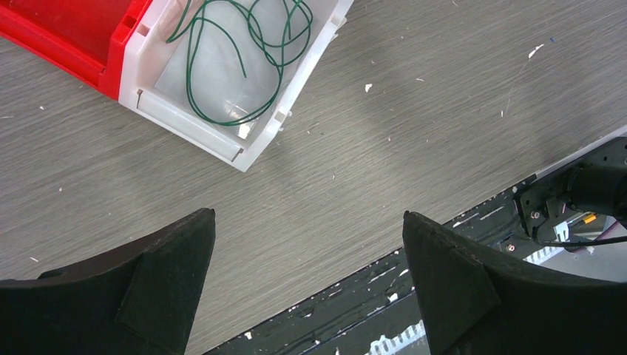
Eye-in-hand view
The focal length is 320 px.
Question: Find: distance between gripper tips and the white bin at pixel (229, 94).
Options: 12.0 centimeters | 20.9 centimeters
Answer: 20.9 centimeters

